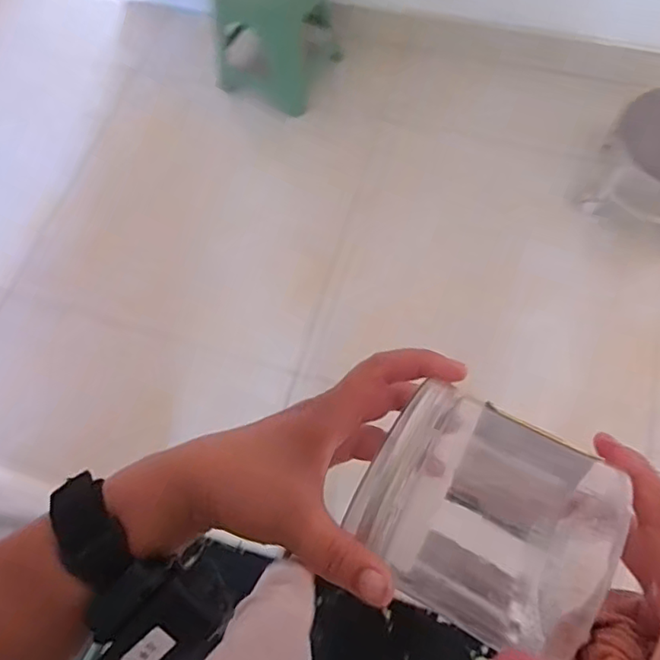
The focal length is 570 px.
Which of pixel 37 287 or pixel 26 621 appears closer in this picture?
pixel 26 621

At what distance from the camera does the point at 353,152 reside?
5.092 feet

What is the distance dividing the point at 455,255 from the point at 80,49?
135.5 centimetres

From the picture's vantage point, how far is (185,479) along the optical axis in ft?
0.911

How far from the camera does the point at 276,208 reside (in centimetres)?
152.2

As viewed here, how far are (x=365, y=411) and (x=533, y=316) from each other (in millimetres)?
1225

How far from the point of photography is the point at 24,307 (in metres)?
1.444

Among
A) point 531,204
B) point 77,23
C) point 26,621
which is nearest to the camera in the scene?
point 26,621

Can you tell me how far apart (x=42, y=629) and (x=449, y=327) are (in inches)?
50.25

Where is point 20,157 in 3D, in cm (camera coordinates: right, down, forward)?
(-94.1, -52.8, 170.2)

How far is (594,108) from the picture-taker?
85.48 inches

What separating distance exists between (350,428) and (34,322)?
1.390 m

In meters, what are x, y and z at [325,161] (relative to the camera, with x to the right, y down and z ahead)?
(-0.011, -0.462, 1.530)

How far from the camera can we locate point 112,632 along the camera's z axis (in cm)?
26.2

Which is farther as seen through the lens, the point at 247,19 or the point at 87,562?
the point at 247,19

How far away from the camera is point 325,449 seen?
282 millimetres

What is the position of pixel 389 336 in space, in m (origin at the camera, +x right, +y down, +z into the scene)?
(0.154, 0.015, 1.458)

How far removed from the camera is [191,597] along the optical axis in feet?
0.857

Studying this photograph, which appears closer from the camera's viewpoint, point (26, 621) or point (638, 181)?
point (26, 621)

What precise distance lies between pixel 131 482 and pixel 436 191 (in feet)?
4.426

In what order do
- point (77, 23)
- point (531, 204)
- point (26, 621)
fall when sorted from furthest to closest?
point (77, 23)
point (531, 204)
point (26, 621)

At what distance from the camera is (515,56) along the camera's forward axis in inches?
86.93

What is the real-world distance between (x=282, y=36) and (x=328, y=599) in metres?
1.391
